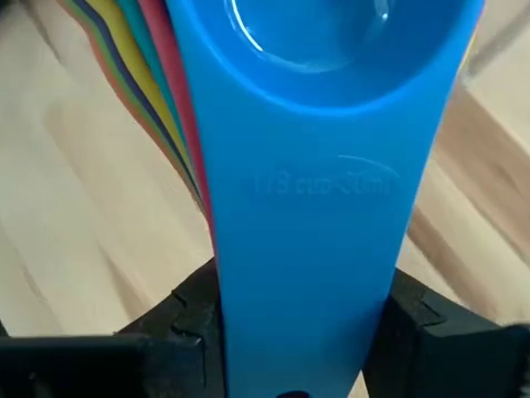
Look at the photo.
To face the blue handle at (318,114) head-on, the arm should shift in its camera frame up.
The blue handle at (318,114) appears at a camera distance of 57 mm.
